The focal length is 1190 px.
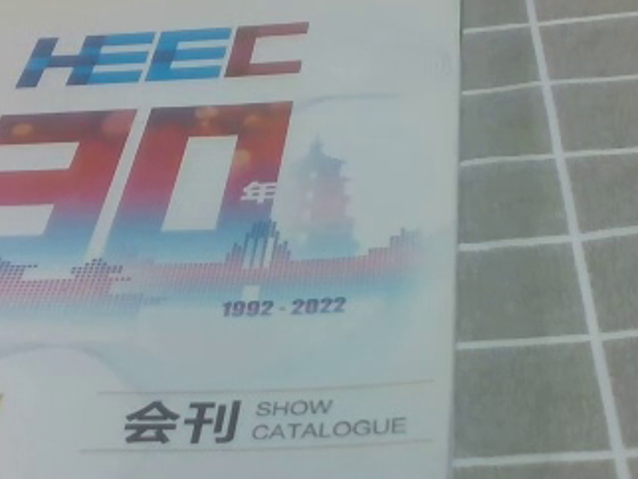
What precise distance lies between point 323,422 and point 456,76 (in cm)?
14.3

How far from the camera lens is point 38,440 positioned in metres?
0.280

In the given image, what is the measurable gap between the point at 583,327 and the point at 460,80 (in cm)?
11.0

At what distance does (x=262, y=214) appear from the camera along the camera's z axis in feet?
1.079

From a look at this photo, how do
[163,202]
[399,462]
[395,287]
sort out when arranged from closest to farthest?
[399,462]
[395,287]
[163,202]

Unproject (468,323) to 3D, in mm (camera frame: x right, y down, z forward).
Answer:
(38, 21, 299)

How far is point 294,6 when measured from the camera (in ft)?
1.350

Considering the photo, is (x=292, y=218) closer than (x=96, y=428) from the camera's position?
No

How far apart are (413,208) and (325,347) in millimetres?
54

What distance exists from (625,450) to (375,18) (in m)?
0.187

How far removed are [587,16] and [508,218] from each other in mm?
102

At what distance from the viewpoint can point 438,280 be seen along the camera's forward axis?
0.978 ft

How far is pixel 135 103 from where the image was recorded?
381mm

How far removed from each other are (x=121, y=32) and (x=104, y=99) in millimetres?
41

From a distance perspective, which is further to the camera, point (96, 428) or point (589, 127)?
point (589, 127)

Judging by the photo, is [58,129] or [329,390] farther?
[58,129]

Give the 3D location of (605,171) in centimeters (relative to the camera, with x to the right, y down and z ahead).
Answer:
(7.9, -1.9, 33.4)

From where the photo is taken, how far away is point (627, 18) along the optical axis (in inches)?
15.42

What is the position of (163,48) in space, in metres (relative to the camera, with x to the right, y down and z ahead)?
(-0.052, -0.064, 0.405)

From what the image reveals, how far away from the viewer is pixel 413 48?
38.1 centimetres

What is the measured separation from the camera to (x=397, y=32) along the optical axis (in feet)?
1.275

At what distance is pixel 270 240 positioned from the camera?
1.049 feet

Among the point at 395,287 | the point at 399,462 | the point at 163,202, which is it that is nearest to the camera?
the point at 399,462
